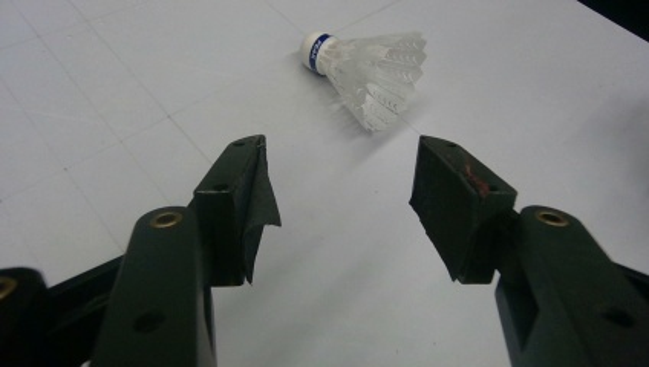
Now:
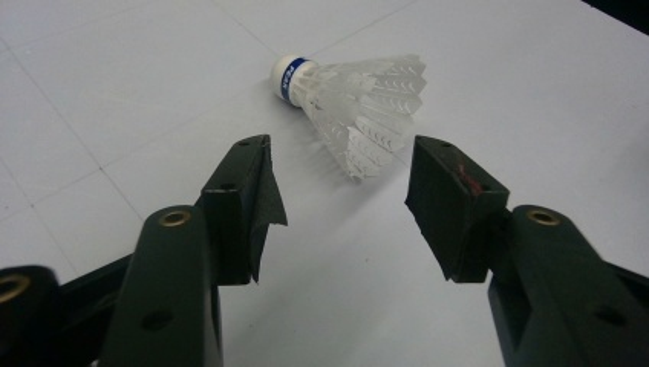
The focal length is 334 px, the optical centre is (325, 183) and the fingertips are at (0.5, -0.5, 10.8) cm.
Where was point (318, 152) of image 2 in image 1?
[339, 111]
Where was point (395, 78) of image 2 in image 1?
[401, 52]
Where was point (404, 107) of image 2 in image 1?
[408, 77]
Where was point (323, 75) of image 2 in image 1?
[344, 48]
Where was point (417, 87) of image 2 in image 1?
[419, 60]
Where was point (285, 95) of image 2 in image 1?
[312, 65]
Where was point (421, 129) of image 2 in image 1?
[422, 97]
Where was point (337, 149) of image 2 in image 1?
[357, 105]
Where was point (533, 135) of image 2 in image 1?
[513, 106]
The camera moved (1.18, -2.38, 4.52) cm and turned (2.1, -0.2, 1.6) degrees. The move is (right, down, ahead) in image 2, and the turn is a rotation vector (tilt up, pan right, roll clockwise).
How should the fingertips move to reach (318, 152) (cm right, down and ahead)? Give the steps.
Same point in image 1: (339, 111)
Lens distortion: small
Without the rotation = (339, 111) rotated by (-2.1, 0.2, -1.6) degrees = (338, 123)
Shift in y = 123 − 152 = -29 px
Pixels from centre = 123 − 183 = -60 px
Depth = (focal length × move down − pixels from centre × move ahead) / shift = (334 × (-2.38) − (-60) × 4.52) / (-29) = (-794.92 − (-271.2)) / (-29) = -523.72 / (-29) = 18.1 cm
Right of the camera = (x − centre x) × depth / focal length = (318 − 325) × 18.1 / 334 = -0.4 cm
Down from the camera = (y − centre y) × depth / focal length = (152 − 183) × 18.1 / 334 = -1.7 cm
Offset = (right, down, depth) − fingertips = (-0.4, -1.7, 18.1) − (0.5, -0.5, 10.8) = (-0.9, -1.2, 7.3) cm
Between the fingers? no
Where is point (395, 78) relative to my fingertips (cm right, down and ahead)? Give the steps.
Same point in image 1: (401, 52)
Lens distortion: small, but the point shifts too little to triangulate reliably
Depth by eye ≈ 16.1 cm
Right of the camera = (x − centre x) × depth / focal length = (395 − 325) × 16.1 / 334 = 3.4 cm
Down from the camera = (y − centre y) × depth / focal length = (78 − 183) × 16.1 / 334 = -5.1 cm
Offset = (right, down, depth) − fingertips = (3.4, -5.1, 16.1) − (0.5, -0.5, 10.8) = (2.9, -4.6, 5.3) cm
Between the fingers? no
